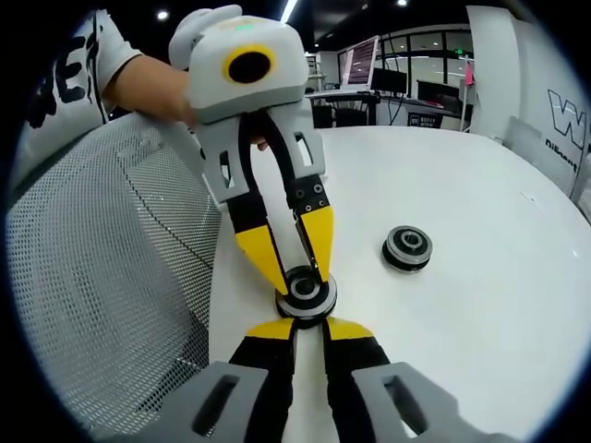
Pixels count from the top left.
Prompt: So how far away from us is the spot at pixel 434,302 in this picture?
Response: 118 millimetres

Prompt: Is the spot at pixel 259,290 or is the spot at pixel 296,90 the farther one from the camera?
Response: the spot at pixel 259,290

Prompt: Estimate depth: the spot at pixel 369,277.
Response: 146 millimetres

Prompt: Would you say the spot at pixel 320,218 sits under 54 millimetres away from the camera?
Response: nope

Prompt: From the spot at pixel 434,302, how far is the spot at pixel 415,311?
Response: 20 millimetres

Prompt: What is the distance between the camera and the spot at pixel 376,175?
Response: 273 millimetres

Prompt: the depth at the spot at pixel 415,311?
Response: 116 millimetres

